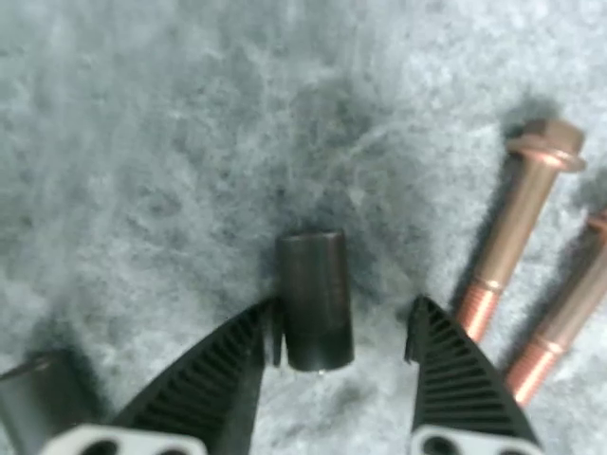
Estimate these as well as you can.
If I'm looking through this camera, how far away is the spot at pixel (327, 265)?
110 mm
quick q: the spot at pixel (289, 167) under 50 mm from the cam? Reply YES or NO.
NO
I'd like the distance from the camera to the spot at pixel (379, 170).
120 mm
Compute the depth of the spot at pixel (127, 269) in camera coordinates.
112 mm
distance camera the spot at pixel (407, 132)
120 mm
